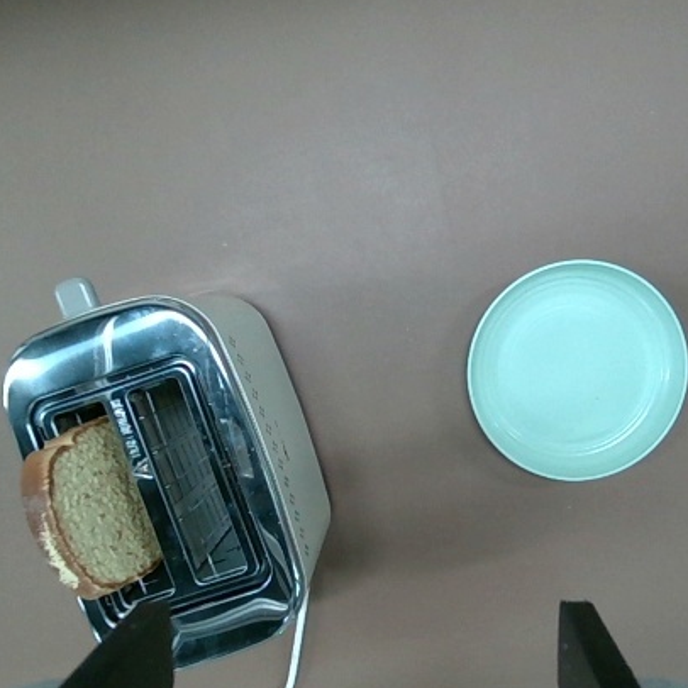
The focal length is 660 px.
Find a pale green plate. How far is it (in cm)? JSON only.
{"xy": [578, 363], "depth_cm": 60.1}
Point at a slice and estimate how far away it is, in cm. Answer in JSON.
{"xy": [88, 519], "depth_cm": 40.5}
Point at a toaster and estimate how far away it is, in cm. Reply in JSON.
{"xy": [187, 377], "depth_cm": 42.3}
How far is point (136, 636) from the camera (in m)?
0.132
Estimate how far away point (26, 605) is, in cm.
62.9
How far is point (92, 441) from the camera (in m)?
0.426
